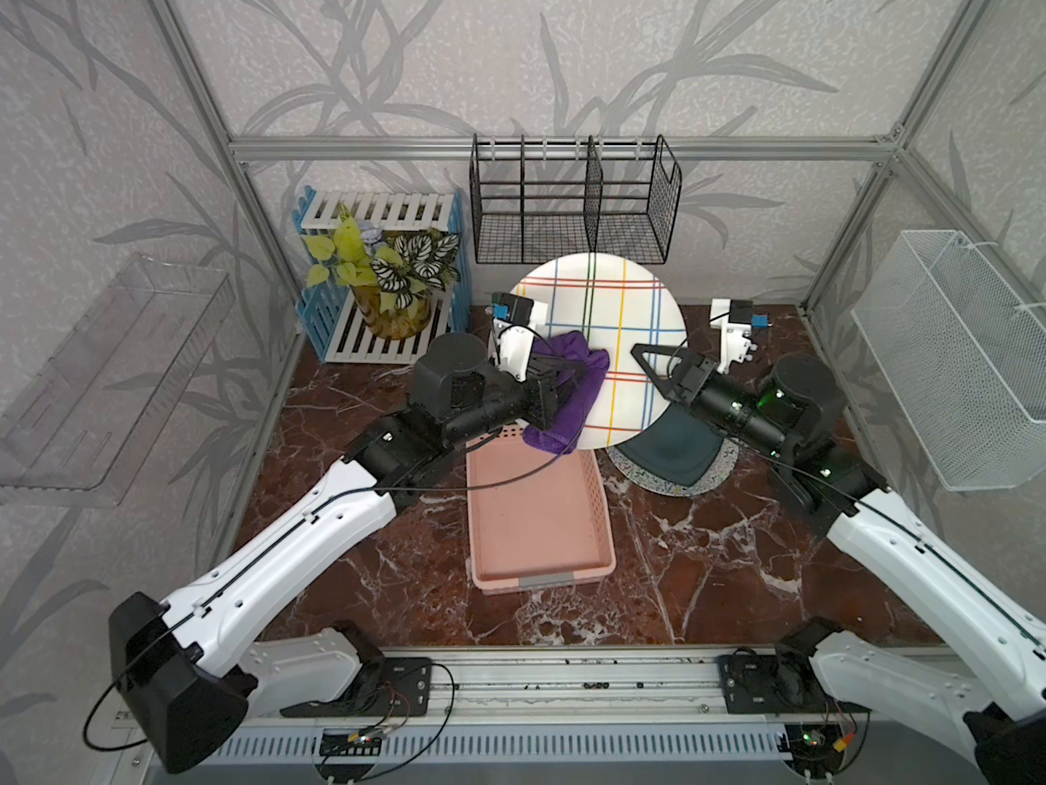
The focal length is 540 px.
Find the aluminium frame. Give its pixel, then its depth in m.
(569, 146), 0.938 m
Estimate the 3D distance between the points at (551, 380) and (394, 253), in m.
0.502
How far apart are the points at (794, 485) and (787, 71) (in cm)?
70.9
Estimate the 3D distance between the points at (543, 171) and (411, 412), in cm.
64.8
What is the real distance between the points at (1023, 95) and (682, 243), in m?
0.562
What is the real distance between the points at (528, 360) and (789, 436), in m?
0.276
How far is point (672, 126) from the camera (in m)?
0.958
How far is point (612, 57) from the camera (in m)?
0.870
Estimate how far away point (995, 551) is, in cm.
79.4
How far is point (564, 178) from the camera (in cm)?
103.7
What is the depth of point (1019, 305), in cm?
70.3
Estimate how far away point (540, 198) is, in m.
1.072
